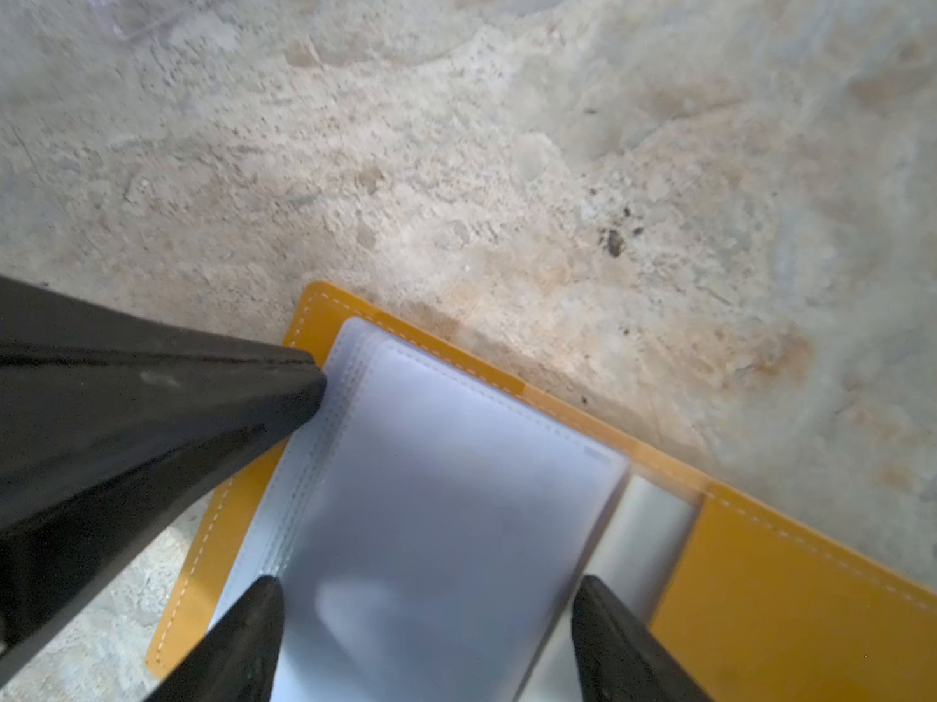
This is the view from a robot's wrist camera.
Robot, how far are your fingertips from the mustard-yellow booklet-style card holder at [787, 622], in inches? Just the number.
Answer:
3.2
